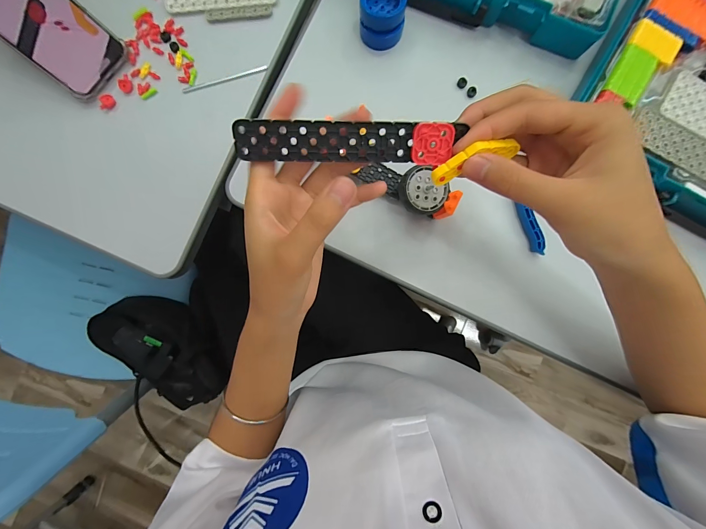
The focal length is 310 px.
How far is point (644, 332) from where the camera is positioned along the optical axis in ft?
0.772

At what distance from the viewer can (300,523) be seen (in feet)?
0.577

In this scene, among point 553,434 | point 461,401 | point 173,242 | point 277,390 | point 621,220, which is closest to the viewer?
point 621,220

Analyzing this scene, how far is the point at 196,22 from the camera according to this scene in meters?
0.360

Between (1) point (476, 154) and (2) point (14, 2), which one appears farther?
(2) point (14, 2)

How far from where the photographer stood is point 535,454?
19.8cm

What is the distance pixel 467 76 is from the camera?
0.352 meters

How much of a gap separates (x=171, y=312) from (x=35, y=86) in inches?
14.53

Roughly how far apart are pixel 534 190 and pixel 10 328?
37.74 inches

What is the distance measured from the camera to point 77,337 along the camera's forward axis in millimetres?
668

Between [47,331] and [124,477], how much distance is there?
2.171 ft

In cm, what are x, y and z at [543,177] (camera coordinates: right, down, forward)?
(10.9, -5.0, 17.9)

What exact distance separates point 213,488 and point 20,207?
0.396 m

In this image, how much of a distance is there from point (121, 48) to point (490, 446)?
1.723ft

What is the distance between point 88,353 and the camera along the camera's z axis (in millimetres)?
674

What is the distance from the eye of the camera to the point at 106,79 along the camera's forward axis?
1.150 feet

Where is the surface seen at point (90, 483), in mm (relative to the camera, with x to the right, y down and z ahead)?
(-790, 659, 940)

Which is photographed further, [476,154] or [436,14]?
[436,14]

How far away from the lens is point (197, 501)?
0.839ft

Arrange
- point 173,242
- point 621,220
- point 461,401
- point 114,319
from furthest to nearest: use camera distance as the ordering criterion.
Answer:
1. point 114,319
2. point 173,242
3. point 461,401
4. point 621,220

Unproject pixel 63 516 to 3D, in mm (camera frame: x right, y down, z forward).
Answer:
(-818, 714, 883)

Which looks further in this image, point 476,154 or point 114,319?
point 114,319

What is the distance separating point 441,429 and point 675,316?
0.174 meters
